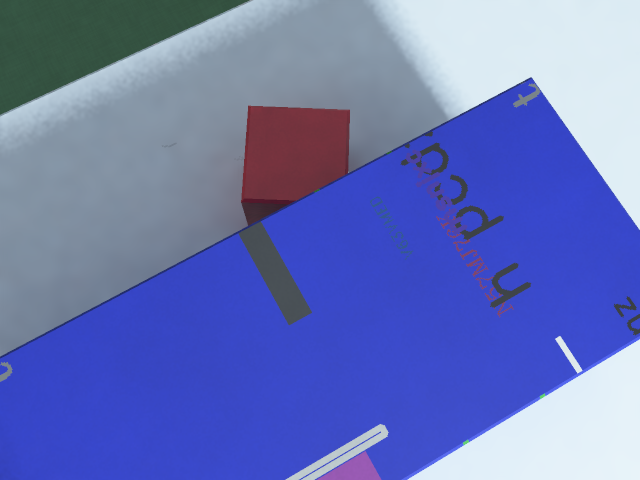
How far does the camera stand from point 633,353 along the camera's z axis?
0.25 meters

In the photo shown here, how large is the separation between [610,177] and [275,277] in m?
0.15

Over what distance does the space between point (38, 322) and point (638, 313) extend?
0.20 metres

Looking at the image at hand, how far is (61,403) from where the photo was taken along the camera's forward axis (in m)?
0.18

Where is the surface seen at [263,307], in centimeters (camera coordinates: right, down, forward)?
(-1.5, 1.8, 18.6)

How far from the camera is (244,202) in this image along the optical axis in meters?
0.23

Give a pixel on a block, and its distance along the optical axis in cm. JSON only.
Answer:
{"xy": [291, 155], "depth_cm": 23.3}

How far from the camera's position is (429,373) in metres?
0.18

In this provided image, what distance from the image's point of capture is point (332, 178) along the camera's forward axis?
231mm

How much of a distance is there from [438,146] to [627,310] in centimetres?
6.7

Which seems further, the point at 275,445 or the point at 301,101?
the point at 301,101

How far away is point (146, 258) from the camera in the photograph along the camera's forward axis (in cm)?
25.9

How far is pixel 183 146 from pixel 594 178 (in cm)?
14.9

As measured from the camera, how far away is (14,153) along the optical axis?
270 mm

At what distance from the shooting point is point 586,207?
0.20 meters

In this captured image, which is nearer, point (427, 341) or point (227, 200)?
point (427, 341)

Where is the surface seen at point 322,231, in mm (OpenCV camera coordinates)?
(1, -2, 192)

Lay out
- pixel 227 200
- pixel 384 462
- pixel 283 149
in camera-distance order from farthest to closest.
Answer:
1. pixel 227 200
2. pixel 283 149
3. pixel 384 462
